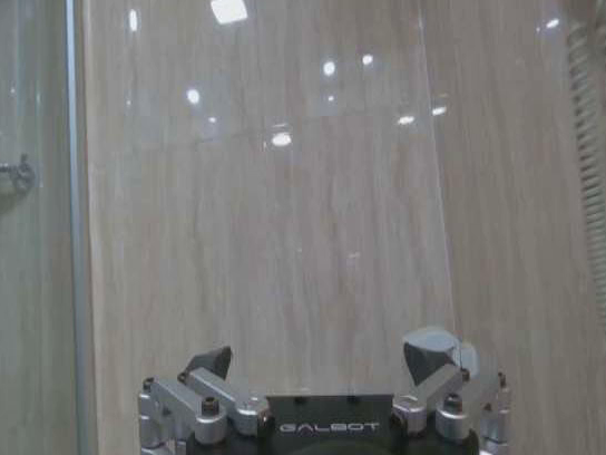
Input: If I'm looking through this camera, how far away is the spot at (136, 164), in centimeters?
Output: approximately 74.7 cm
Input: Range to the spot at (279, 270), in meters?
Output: approximately 0.694 m
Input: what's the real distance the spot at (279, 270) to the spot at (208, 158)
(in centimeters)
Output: approximately 22.1 cm
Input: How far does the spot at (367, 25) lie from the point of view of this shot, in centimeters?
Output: approximately 70.8 cm
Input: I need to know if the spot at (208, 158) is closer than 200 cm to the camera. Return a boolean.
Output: true
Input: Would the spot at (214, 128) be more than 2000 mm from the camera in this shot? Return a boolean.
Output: false
